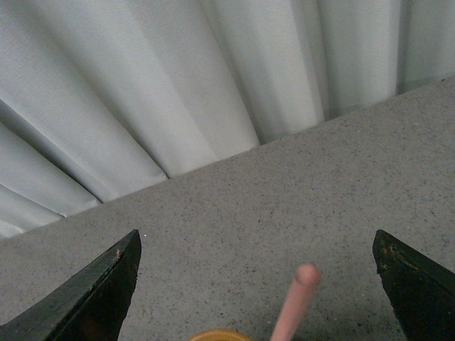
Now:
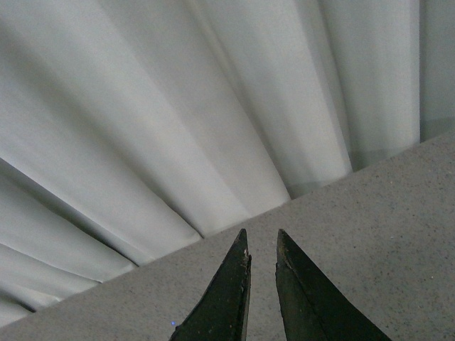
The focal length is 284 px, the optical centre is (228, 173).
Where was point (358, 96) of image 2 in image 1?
[336, 39]
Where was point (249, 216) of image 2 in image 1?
[216, 158]
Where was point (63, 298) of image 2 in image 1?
[26, 230]
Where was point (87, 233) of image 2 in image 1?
[50, 160]
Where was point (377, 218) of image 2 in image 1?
[338, 163]
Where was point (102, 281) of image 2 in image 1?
[66, 215]
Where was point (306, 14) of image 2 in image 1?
out of view
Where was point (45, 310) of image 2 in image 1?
[7, 240]
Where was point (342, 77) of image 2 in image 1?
[320, 15]
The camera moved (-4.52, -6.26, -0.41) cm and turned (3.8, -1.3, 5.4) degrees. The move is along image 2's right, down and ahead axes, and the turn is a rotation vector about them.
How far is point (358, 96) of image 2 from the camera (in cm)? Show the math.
In image 1: (336, 39)
Lens distortion: small
Corrected for the turn = (336, 39) rotated by (-3.8, 1.3, -5.4) degrees = (328, 51)
Disparity in y = 51 − 96 = -45 px
Pixels from centre = 51 − 173 = -122 px
Depth = (focal length × move down − pixels from centre × move ahead) ÷ disparity = (284 × (-6.26) − (-122) × (-0.41)) ÷ (-45) = (-1777.84 − 50.02) ÷ (-45) = -1827.86 ÷ (-45) = 40.6 cm
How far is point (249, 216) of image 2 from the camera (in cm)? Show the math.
In image 1: (216, 158)
Lens distortion: small
Corrected for the turn = (216, 158) rotated by (-3.8, 1.3, -5.4) degrees = (222, 178)
Disparity in y = 178 − 216 = -38 px
Pixels from centre = 178 − 173 = 5 px
Depth = (focal length × move down − pixels from centre × move ahead) ÷ disparity = (284 × (-6.26) − 5 × (-0.41)) ÷ (-38) = (-1777.84 − (-2.05)) ÷ (-38) = -1775.79 ÷ (-38) = 46.7 cm
